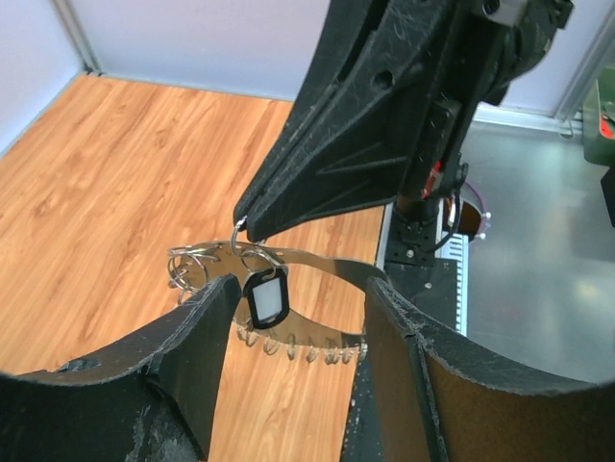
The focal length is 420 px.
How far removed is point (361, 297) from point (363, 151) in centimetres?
41.7

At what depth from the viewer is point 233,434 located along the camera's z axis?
1.556 feet

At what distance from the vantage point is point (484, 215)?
2.129 feet

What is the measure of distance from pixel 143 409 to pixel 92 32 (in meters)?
1.045

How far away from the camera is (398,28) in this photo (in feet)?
0.496

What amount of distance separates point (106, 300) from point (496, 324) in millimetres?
534

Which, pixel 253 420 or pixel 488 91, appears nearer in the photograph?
pixel 488 91

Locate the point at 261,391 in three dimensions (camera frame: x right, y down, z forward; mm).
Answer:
(-56, 195, 503)

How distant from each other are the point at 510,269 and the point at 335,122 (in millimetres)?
528

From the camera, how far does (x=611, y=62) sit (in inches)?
91.29

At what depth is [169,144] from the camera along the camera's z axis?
0.769 metres

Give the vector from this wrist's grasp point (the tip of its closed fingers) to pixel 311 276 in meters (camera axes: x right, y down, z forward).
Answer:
(0.010, 0.047, 0.448)

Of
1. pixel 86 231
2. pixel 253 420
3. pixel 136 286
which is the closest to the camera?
pixel 253 420

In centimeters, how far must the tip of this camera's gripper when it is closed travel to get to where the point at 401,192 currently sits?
8.4

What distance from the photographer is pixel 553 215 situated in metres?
0.657

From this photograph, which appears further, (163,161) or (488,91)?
(163,161)

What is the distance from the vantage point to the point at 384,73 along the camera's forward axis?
0.157m

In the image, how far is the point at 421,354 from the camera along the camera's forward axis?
8.5 centimetres

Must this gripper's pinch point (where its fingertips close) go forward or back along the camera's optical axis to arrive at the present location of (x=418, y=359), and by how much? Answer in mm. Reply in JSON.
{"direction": "back", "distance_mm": 65}

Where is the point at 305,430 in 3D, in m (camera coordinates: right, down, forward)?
(-0.003, 0.230, 0.476)

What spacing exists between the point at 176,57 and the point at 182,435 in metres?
0.945

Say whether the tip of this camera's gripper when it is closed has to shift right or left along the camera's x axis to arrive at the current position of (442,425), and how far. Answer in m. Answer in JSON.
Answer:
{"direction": "right", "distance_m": 0.027}

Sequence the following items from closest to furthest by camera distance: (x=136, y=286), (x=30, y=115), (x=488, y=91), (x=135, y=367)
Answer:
(x=135, y=367)
(x=488, y=91)
(x=136, y=286)
(x=30, y=115)

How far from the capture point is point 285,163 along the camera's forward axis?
0.168m

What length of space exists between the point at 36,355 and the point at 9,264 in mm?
172

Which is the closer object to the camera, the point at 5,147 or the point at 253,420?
the point at 253,420

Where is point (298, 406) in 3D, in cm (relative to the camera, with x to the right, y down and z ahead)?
(-1.1, 20.9, 49.2)
